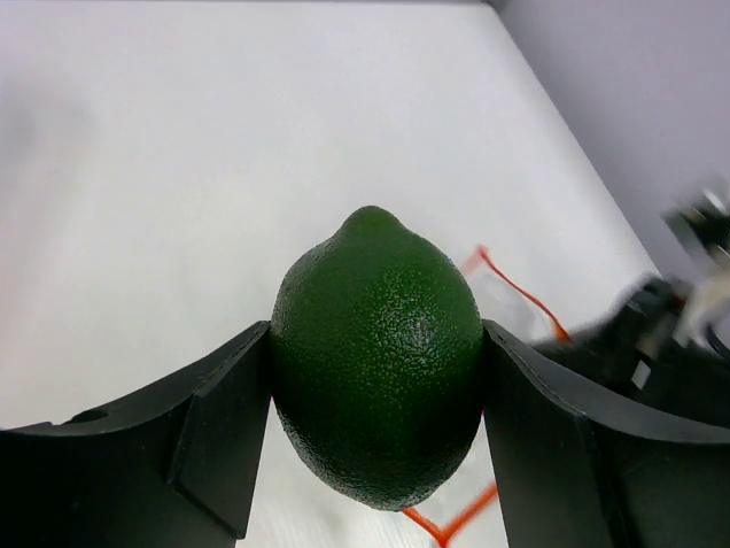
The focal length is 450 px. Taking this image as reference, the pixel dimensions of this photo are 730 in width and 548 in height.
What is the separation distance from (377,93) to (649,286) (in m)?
0.435

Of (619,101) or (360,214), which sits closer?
(360,214)

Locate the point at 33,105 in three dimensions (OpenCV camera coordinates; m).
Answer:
(-0.310, -0.158, 0.420)

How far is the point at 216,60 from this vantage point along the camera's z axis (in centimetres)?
51.2

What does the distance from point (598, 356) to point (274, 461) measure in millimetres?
263

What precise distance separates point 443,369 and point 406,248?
0.033m

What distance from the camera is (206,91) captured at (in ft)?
1.609

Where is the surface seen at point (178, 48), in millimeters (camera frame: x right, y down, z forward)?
(-209, -252, 501)

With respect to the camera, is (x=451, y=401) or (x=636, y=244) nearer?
(x=451, y=401)

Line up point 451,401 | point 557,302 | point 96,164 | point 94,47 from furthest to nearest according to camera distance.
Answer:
1. point 557,302
2. point 94,47
3. point 96,164
4. point 451,401

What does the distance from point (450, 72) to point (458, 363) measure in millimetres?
626

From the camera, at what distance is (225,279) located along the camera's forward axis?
41.6 cm

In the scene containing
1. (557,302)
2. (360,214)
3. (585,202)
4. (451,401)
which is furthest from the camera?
(585,202)

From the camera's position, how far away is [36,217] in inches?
15.04

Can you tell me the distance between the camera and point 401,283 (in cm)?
11.3

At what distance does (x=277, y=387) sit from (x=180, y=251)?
326 mm

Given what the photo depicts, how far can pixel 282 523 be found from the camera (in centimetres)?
35.4

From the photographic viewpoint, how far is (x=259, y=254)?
1.434ft

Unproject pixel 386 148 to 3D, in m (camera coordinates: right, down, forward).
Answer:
(0.026, -0.152, 0.545)

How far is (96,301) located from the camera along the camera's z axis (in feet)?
1.221

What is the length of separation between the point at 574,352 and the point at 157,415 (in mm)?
241

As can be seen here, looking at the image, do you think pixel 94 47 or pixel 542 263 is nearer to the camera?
pixel 94 47

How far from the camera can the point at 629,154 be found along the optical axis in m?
0.657
